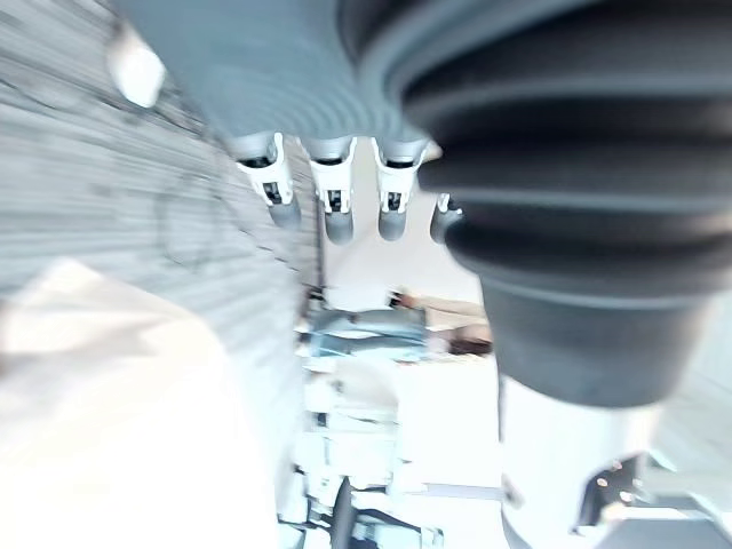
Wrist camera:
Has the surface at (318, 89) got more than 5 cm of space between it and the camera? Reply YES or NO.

YES.

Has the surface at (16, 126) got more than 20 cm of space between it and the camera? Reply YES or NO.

YES.

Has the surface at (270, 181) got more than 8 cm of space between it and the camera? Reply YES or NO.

YES.

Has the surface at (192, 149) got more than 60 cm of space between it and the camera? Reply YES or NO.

YES.

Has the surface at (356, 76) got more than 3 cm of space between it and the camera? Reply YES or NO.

YES.

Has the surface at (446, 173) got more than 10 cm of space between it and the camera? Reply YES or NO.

NO.

